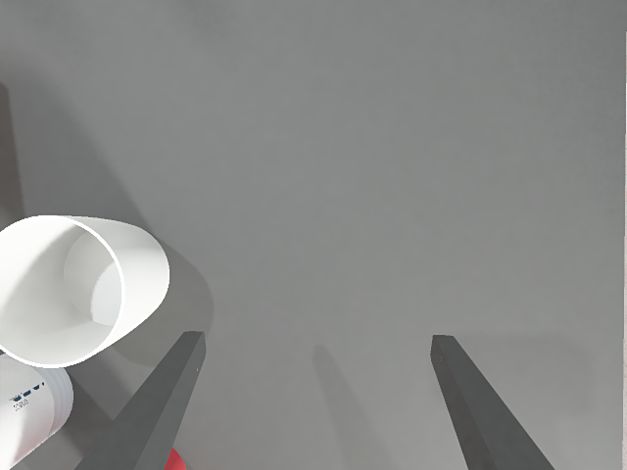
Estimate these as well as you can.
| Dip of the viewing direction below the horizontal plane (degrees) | 88° |
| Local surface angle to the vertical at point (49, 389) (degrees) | 1° |
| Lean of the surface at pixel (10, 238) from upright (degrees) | 0° |
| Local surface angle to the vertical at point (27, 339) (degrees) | 1° |
